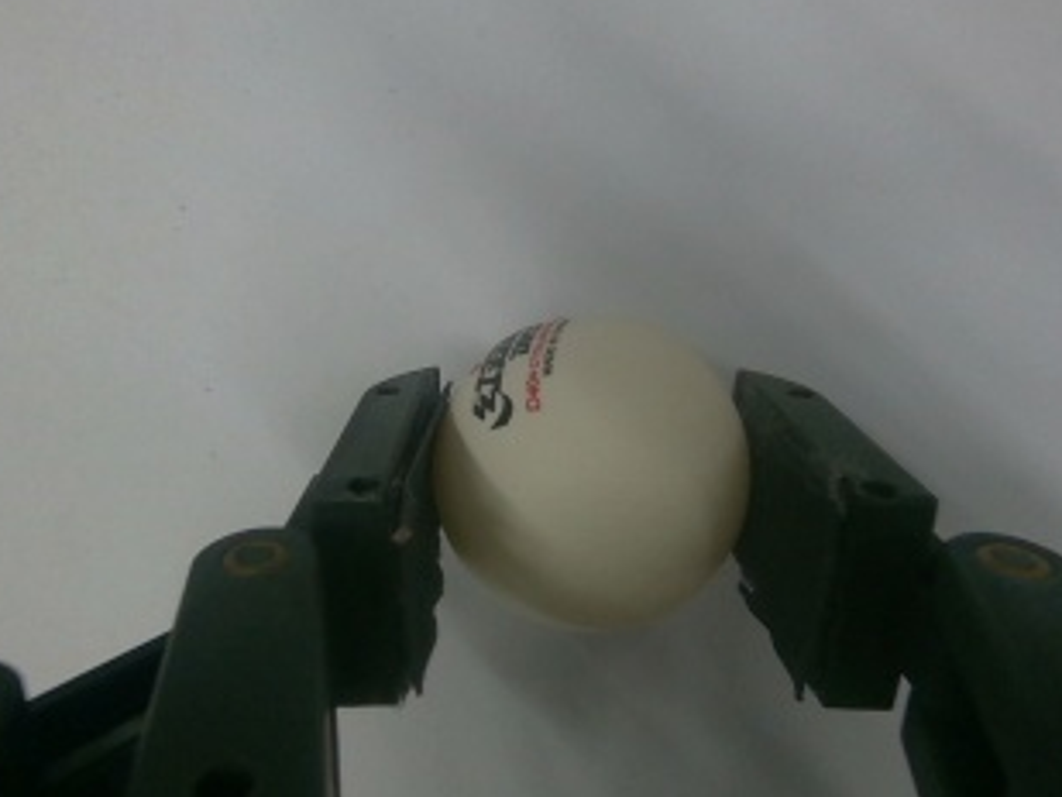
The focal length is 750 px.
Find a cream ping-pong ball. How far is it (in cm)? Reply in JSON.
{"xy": [589, 465], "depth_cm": 6.9}
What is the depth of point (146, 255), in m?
0.131
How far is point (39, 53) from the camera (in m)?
0.137
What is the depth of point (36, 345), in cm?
13.0
